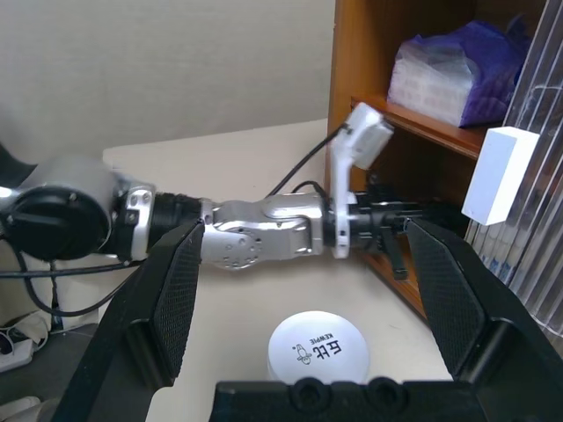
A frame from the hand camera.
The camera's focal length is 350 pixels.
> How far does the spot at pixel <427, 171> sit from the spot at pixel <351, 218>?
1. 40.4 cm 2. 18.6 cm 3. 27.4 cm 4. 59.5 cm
2.
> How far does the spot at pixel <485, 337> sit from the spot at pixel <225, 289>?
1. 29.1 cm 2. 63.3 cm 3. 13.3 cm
1.
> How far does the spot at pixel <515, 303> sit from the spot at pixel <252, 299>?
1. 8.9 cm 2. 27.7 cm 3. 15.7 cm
2.
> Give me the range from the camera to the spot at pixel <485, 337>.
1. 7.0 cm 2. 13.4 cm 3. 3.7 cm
1.
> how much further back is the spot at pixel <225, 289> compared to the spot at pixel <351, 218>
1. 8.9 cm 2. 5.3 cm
2.
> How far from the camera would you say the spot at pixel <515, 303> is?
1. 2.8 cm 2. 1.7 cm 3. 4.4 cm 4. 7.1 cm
4.
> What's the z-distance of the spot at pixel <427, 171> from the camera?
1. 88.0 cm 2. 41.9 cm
2.
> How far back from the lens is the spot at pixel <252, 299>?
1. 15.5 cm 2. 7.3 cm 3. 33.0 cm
3.
